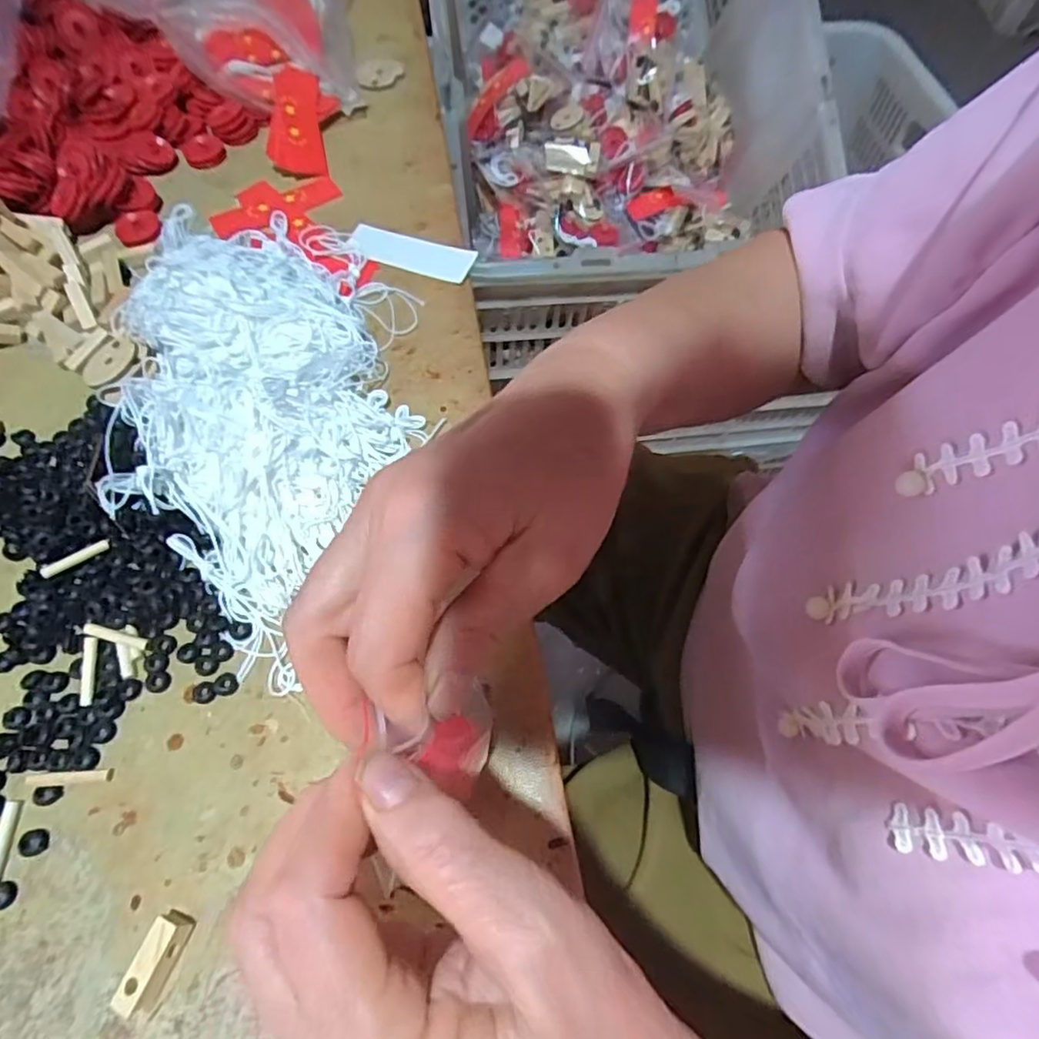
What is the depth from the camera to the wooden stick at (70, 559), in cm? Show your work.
Opposite edges: (40, 575), (110, 544)
Real span parallel to the image plane: about 3.7 cm
Apparent span = sqrt((110 - 40)^2 + (575 - 544)^2) = 77 px
Focal length: about 610 px
Depth = focal length * real span / apparent span = 610 * 3.7 / 77 = 29.3 cm
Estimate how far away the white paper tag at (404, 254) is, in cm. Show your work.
Opposite edges: (348, 239), (472, 268)
Real span parallel to the image plane: about 8.3 cm
Apparent span = sqrt((472 - 348)^2 + (268 - 239)^2) = 127 px
Depth = focal length * real span / apparent span = 610 * 8.3 / 127 = 39.9 cm
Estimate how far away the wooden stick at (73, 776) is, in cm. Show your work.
Opposite edges: (24, 781), (112, 775)
Real span parallel to the image plane: about 3.8 cm
Apparent span = sqrt((112 - 24)^2 + (781 - 775)^2) = 88 px
Depth = focal length * real span / apparent span = 610 * 3.8 / 88 = 26.3 cm
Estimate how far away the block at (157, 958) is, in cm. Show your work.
Opposite edges: (179, 911), (123, 1019)
Real span parallel to the image plane: about 4.6 cm
Apparent span = sqrt((179 - 123)^2 + (1019 - 911)^2) = 122 px
Depth = focal length * real span / apparent span = 610 * 4.6 / 122 = 23.0 cm
